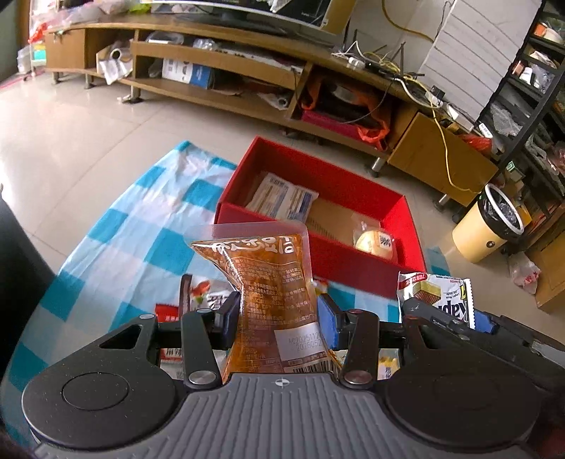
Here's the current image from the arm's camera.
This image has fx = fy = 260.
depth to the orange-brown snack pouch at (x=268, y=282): 6in
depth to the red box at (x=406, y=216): 16in
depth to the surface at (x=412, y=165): 35in
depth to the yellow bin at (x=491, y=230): 31in
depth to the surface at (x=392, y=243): 15in
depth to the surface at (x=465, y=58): 30in
